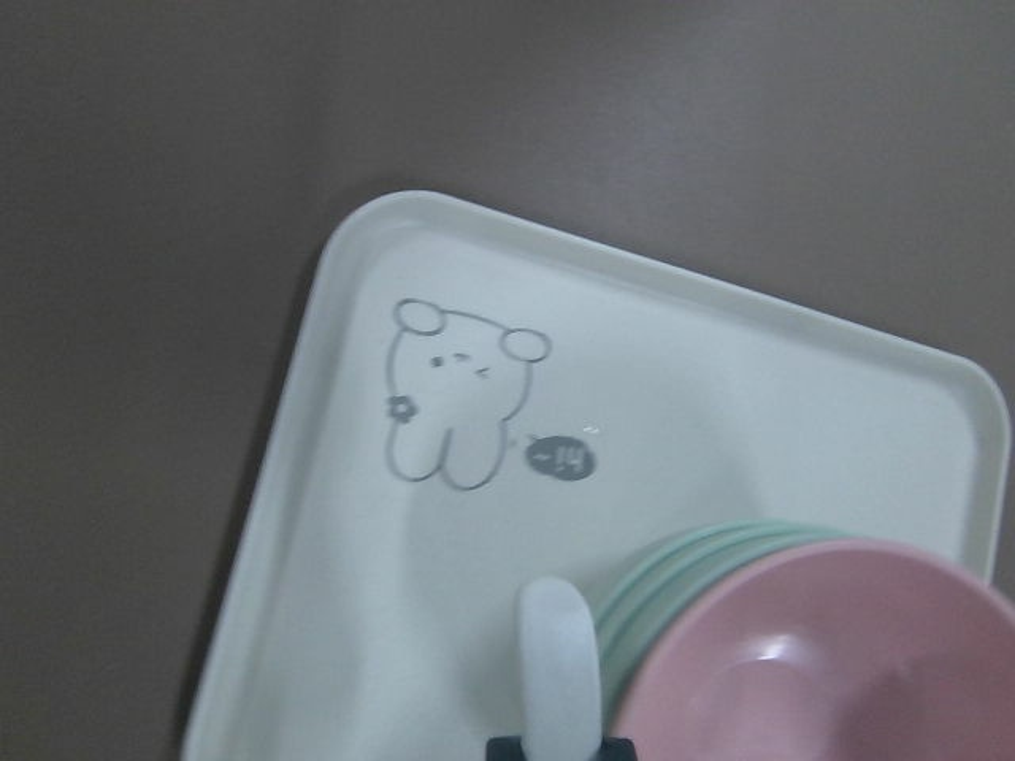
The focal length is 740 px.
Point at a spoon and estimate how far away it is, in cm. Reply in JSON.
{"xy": [559, 657], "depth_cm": 14.4}
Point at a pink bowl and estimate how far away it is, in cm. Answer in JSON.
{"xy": [825, 668], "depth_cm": 26.3}
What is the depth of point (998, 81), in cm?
35.6
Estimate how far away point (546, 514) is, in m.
0.274
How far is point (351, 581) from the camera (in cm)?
25.2
